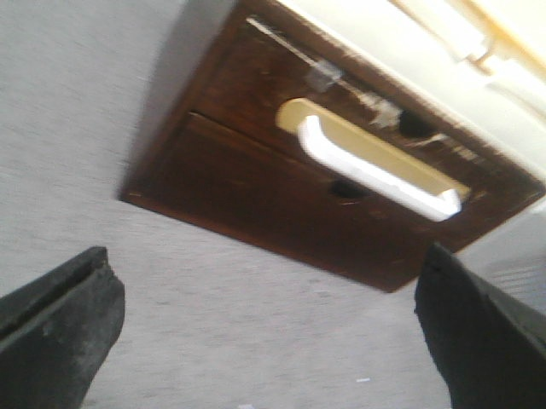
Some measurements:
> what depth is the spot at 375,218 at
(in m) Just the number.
0.403
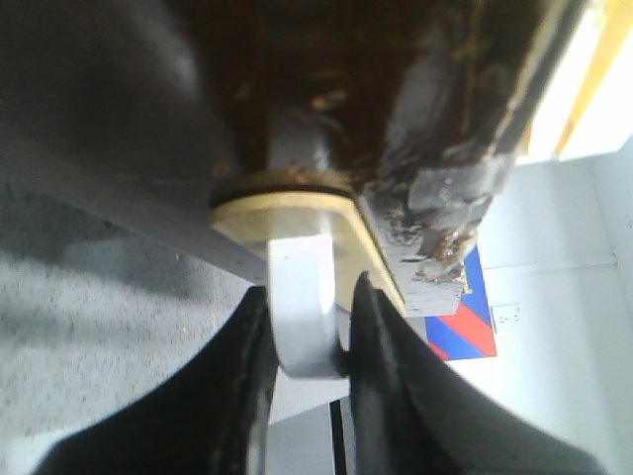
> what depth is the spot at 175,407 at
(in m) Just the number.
0.071
